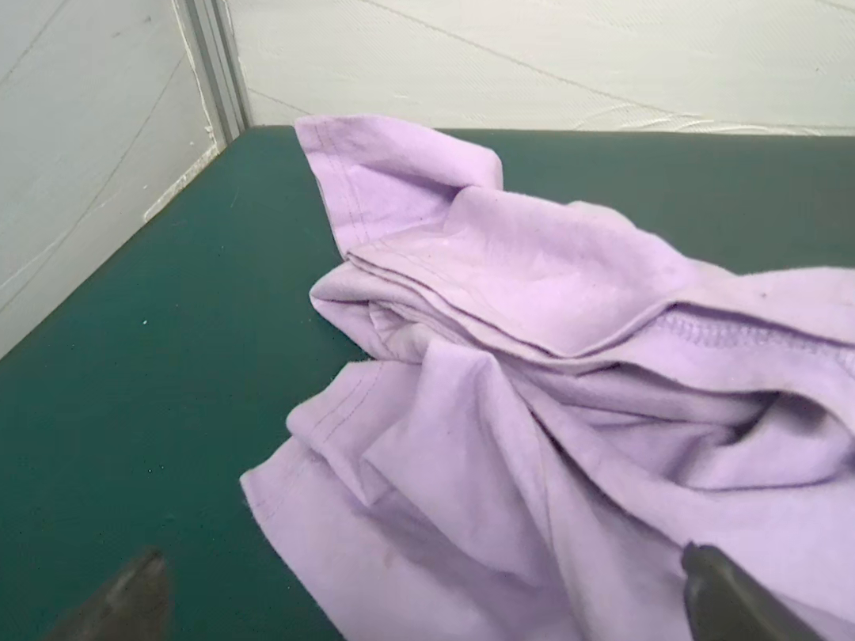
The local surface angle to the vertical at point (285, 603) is 90 degrees.
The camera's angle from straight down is 48 degrees.
